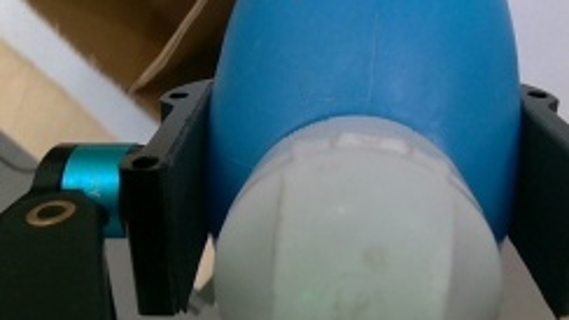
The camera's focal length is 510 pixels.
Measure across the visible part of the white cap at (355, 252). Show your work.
Actual size: about 3.6 cm
Edge pixels: (218, 252), (497, 252)
Apparent size = 497 - 218 = 279 px
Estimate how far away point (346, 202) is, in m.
0.06
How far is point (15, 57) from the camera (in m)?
0.47
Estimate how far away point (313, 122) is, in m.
0.08
